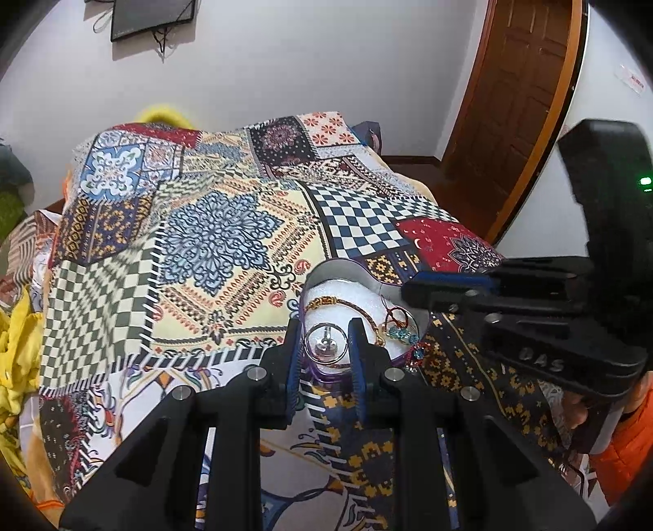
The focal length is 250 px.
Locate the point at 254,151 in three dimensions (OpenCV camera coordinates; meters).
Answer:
(-0.179, -0.275, 0.557)

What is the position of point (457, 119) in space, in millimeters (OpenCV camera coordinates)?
(1055, -1171, 1595)

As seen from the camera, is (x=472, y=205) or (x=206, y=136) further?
(x=472, y=205)

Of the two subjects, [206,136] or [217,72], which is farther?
[217,72]

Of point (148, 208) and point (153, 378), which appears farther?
point (148, 208)

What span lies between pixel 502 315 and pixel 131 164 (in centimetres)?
55.3

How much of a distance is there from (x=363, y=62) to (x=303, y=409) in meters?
1.595

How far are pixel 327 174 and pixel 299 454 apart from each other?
1.601ft

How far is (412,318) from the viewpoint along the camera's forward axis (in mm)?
182

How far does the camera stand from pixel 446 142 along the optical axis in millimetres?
1792

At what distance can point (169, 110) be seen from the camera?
2.843 feet

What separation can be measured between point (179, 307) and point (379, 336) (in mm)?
158

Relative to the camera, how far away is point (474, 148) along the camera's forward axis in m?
1.554

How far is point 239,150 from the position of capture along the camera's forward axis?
1.797 feet

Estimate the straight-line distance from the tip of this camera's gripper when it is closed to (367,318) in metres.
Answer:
0.064

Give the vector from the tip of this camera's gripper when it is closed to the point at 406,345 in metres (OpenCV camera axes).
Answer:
(0.056, 0.023, 0.032)

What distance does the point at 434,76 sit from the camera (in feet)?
4.320

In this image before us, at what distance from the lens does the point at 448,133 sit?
5.703ft

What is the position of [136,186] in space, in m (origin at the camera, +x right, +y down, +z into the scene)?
(-0.335, -0.134, 0.332)

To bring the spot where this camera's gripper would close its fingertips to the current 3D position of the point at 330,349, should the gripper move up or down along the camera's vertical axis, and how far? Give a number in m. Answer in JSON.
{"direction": "down", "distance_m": 0.024}

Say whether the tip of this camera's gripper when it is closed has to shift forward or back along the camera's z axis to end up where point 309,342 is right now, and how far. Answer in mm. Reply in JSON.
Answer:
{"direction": "forward", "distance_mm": 36}

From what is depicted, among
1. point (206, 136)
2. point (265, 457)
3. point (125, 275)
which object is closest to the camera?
point (265, 457)

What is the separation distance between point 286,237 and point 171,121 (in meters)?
1.183

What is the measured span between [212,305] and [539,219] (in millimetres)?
1235

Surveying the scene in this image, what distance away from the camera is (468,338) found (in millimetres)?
193

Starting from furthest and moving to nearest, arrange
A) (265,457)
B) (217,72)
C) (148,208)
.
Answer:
(217,72), (148,208), (265,457)

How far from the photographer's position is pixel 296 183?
0.327 metres
